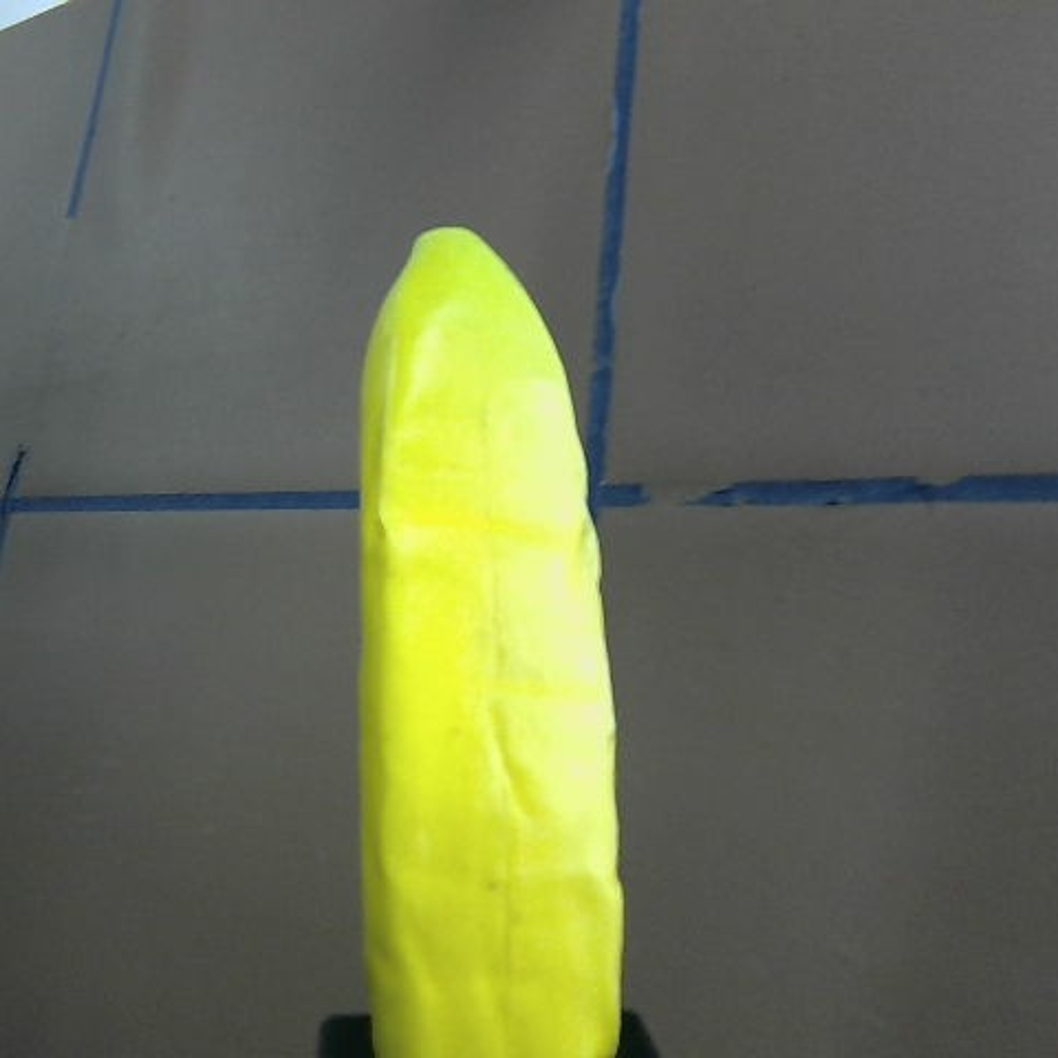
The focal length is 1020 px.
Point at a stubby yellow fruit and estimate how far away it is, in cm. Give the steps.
Pixel: (490, 882)
Endpoints: (365, 648), (603, 641)
Size in pixels = √((603 - 365)² + (648 - 641)²) = 238 px
Physical size ≈ 3.1 cm
Distance from the camera = focal length × physical size / size in pixels = 1020 × 3.1 / 238 = 13.3 cm
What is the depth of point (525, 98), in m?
0.514
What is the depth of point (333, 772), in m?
0.474
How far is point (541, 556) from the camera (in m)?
0.134
